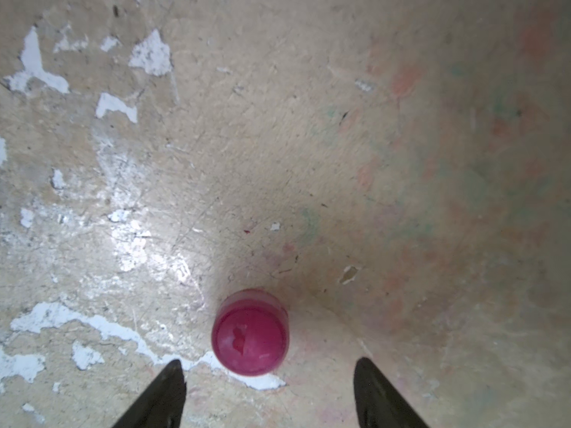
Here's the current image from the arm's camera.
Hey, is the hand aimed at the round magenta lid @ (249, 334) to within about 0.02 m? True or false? True.
